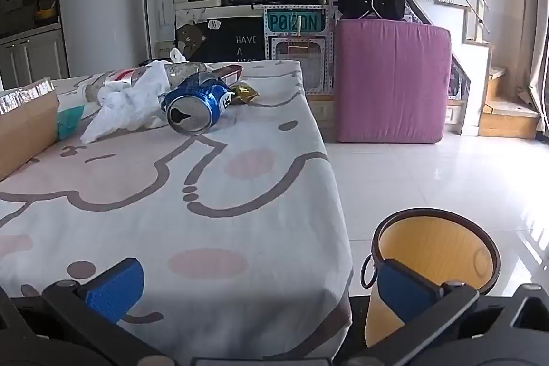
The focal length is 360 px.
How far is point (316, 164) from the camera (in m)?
0.318
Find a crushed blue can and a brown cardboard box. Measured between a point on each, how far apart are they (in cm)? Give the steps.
Crushed blue can: pixel (199, 101), depth ≈ 37.7 cm
Brown cardboard box: pixel (12, 129), depth ≈ 33.2 cm
Gap across the image ≈ 22.0 cm
Depth gap = 37.7 - 33.2 = 4.5 cm
Total distance = √(gap across the image² + depth gap²) = √(22.0² + 4.5²) = 22.5 cm
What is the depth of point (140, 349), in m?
0.069
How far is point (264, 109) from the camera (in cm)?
47.0
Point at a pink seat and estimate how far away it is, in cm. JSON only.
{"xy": [392, 67], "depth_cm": 191.7}
